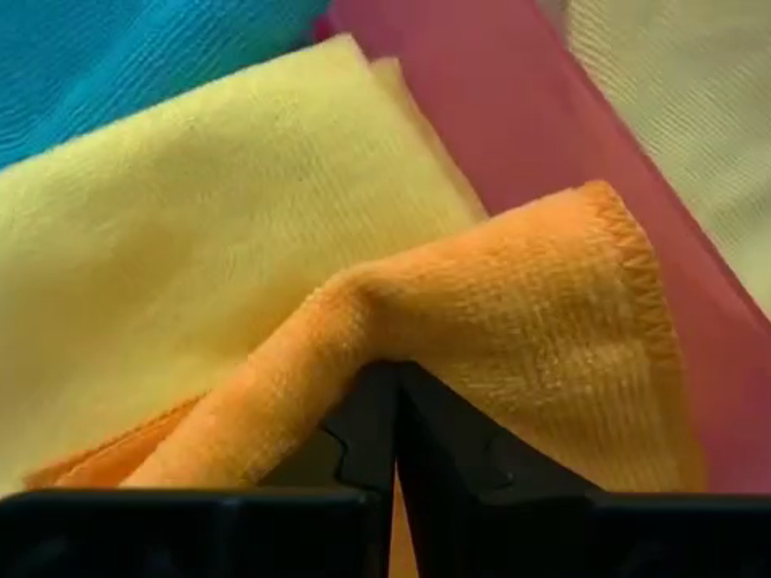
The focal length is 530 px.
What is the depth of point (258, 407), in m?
0.09
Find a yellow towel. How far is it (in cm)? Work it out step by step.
Pixel: (57, 300)
Opposite edges: (18, 165), (177, 398)
Size in the image = sqrt((177 - 18)^2 + (398 - 165)^2) = 282 px
Physical size ≈ 5.8 cm
Depth = focal length * physical size / size in the image = 530 * 5.8 / 282 = 10.9 cm
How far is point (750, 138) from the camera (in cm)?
16.6
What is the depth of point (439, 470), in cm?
7.0
